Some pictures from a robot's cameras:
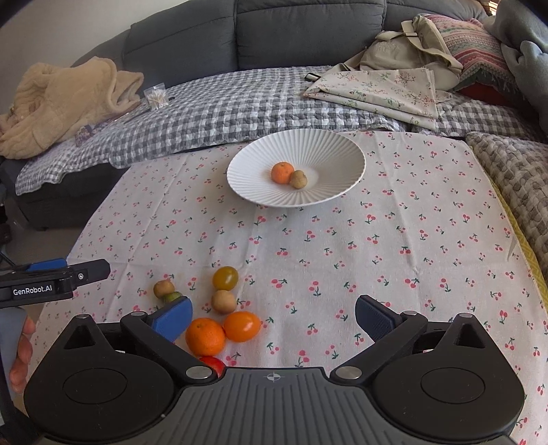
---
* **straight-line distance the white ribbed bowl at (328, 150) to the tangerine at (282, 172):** 4 inches
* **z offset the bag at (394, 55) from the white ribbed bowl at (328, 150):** 6 inches
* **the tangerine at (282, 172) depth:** 15 inches
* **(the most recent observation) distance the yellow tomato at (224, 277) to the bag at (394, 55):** 30 inches
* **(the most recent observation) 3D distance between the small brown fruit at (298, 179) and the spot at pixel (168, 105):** 22 inches
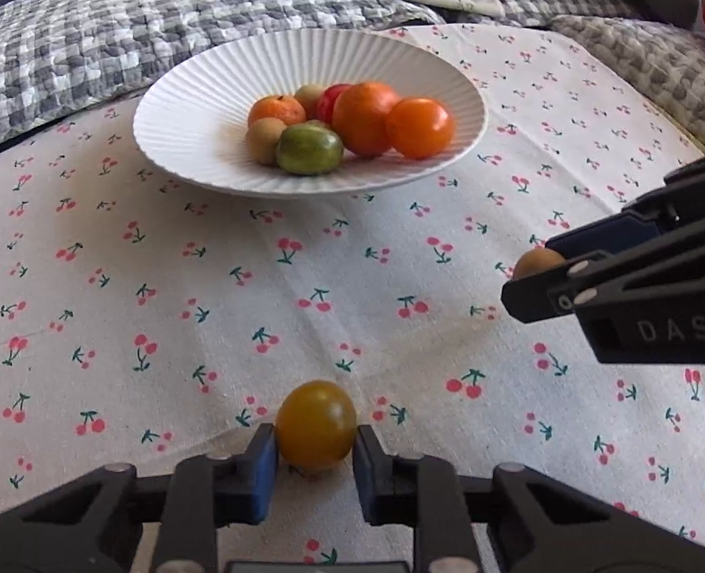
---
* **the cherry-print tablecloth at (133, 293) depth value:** 8 inches
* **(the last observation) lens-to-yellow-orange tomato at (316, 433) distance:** 5 inches
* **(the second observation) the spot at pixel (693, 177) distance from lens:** 6 inches
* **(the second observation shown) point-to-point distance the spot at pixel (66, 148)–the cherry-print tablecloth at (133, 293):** 7 inches
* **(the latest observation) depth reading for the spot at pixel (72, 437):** 6 inches
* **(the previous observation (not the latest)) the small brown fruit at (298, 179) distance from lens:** 15 inches
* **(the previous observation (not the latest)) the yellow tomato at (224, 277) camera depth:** 11 inches
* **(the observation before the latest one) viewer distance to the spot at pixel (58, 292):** 6 inches
